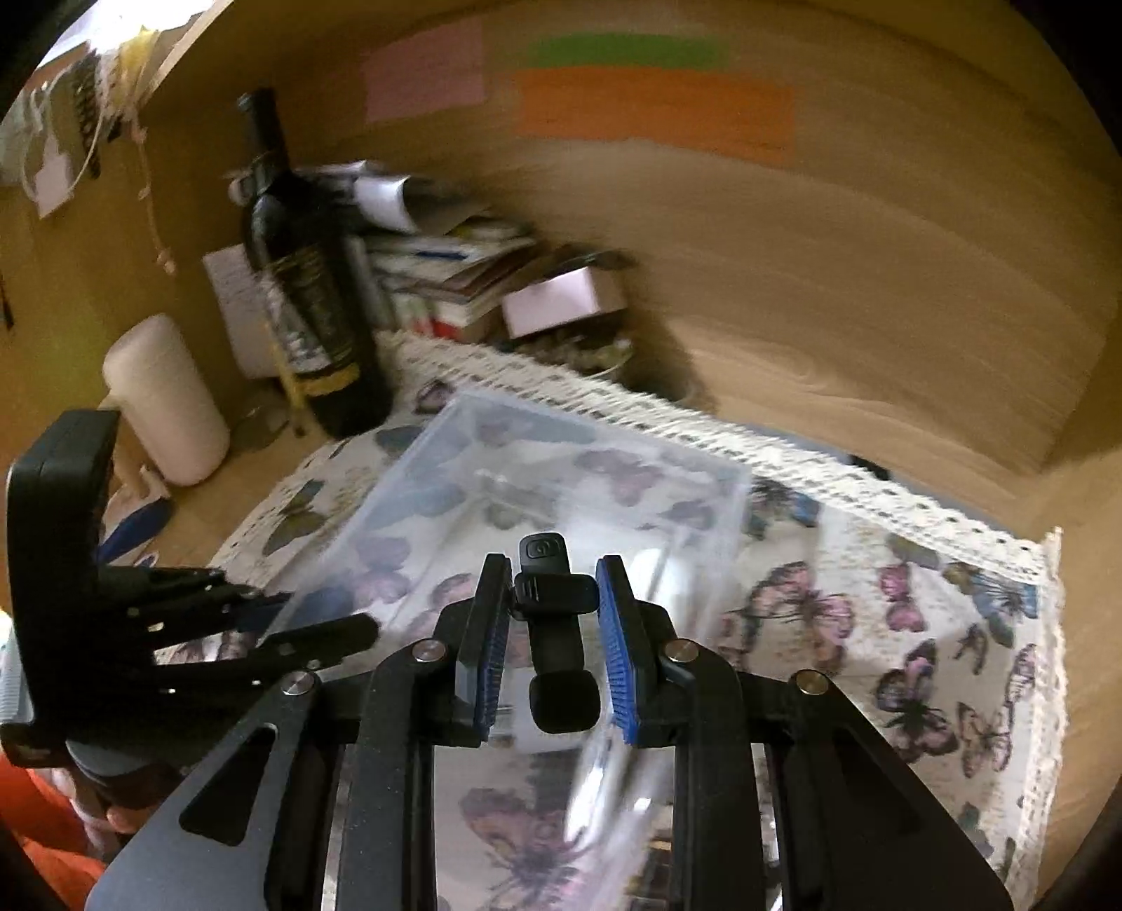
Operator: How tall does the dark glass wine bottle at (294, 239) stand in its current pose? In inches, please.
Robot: Approximately 8.6 inches.
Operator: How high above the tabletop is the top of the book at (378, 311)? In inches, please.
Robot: Approximately 5.3 inches.
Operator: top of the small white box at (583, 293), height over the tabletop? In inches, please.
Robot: Approximately 3.8 inches.
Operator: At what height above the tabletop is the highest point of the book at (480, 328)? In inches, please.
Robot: Approximately 2.4 inches.
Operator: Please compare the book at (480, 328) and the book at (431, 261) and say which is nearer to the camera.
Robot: The book at (431, 261).
